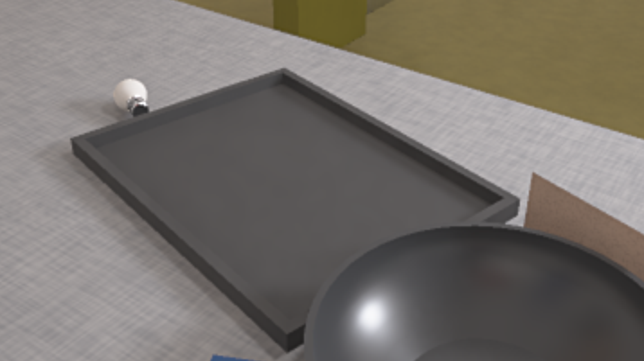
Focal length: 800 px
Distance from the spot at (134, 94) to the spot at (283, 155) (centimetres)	13
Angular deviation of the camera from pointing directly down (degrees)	57
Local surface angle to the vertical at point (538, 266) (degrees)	34
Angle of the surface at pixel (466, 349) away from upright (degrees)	90
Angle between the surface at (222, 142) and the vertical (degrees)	90
